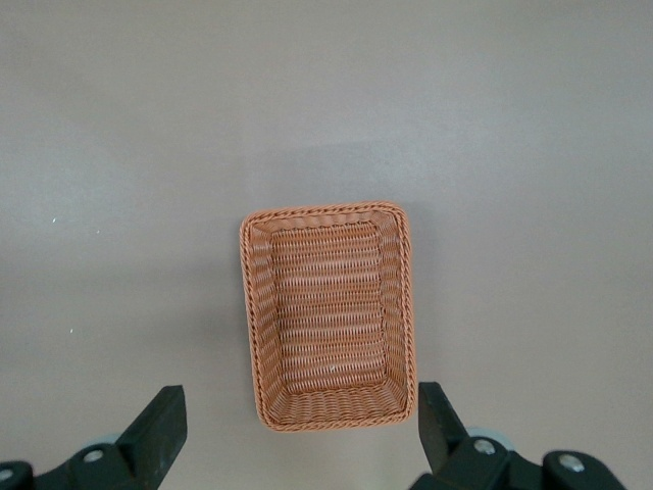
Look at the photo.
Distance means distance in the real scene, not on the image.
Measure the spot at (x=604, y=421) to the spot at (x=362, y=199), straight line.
55.0 centimeters
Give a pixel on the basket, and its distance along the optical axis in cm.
(x=327, y=307), 63.8 centimeters
